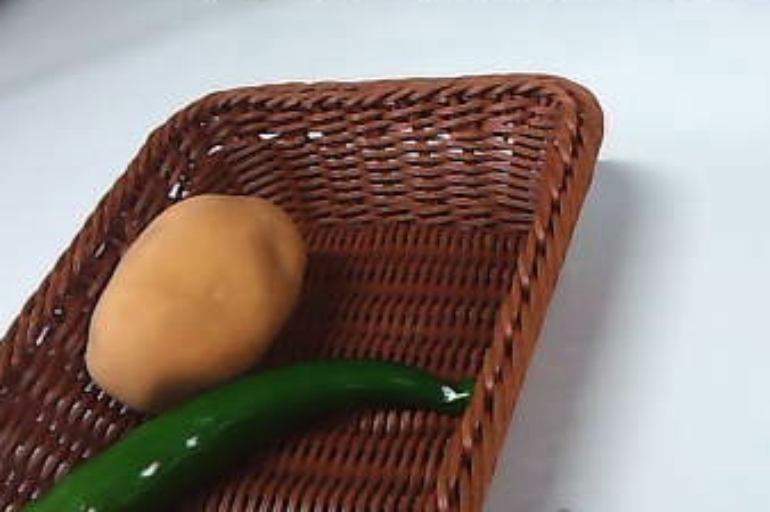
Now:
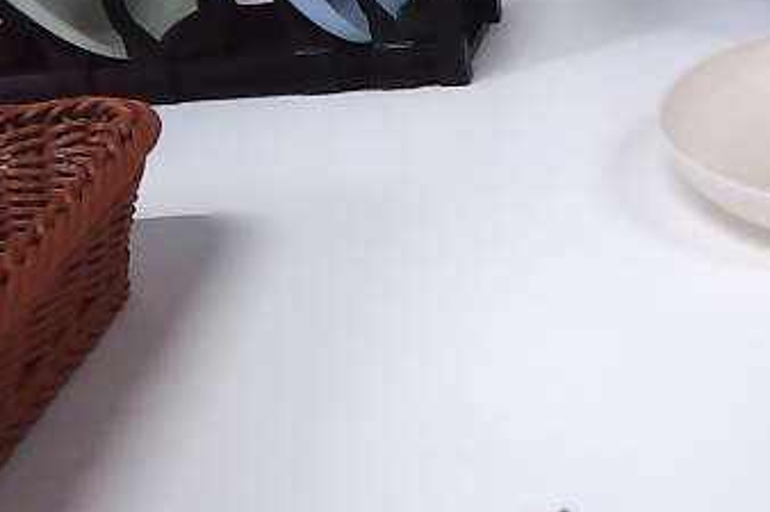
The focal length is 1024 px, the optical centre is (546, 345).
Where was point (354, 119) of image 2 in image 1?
[753, 27]
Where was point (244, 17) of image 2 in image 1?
out of view
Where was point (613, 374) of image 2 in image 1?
out of view
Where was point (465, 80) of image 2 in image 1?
out of view
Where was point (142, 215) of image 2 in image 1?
hidden
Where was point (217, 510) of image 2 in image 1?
out of view
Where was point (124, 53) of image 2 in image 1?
out of view
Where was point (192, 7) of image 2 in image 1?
out of view
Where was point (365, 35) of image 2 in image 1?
out of view
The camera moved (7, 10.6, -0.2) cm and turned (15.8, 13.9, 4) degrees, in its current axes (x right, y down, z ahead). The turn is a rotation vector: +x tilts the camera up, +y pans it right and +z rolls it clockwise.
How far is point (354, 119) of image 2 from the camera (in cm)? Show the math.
Match in image 1: (753, 27)
Lens distortion: small
Without the rotation = (753, 27) rotated by (-15.8, -13.9, -4) degrees = (485, 319)
Parallax in y = 319 − 119 = 200 px
Pixels from centre = 319 − 345 = -26 px
Depth = (focal length × move down − pixels from centre × move ahead) ÷ parallax = (1024 × 10.6 − (-26) × (-0.2)) ÷ 200 = (10854.4 − 5.2) ÷ 200 = 10849.2 ÷ 200 = 54.2 cm
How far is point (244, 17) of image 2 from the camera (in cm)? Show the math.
Match in image 1: out of view, so can't triangulate
Depth by eye ≈ 65.6 cm
